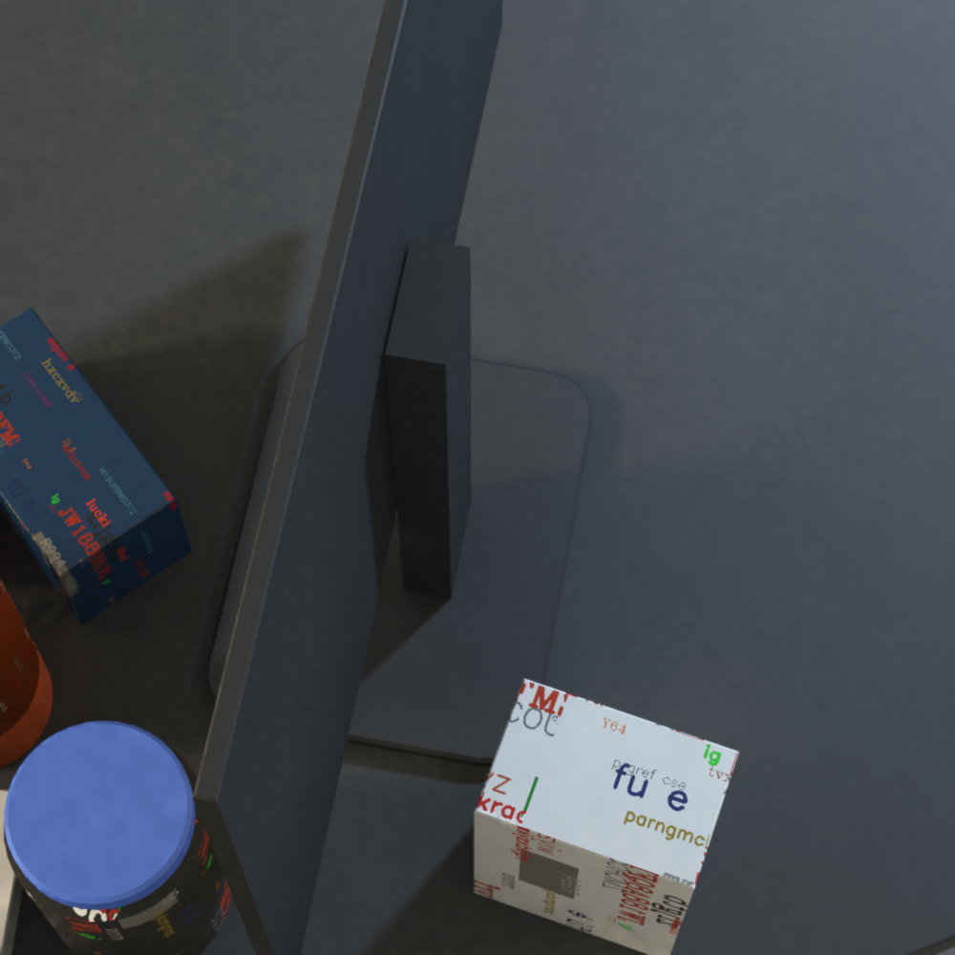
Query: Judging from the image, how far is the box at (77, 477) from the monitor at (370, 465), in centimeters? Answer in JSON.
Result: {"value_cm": 23.5}
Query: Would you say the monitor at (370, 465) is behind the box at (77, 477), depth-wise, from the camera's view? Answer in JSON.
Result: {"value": false}
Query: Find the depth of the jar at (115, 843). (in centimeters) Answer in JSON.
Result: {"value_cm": 99.7}
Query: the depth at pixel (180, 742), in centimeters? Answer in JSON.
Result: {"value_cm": 116.9}
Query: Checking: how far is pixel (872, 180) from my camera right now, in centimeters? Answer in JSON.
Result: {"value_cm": 130.0}
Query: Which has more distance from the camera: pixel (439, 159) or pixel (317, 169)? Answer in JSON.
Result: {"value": "pixel (317, 169)"}
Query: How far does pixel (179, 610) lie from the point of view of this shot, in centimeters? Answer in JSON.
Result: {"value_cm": 119.7}
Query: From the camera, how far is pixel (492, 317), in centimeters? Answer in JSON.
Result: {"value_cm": 126.5}
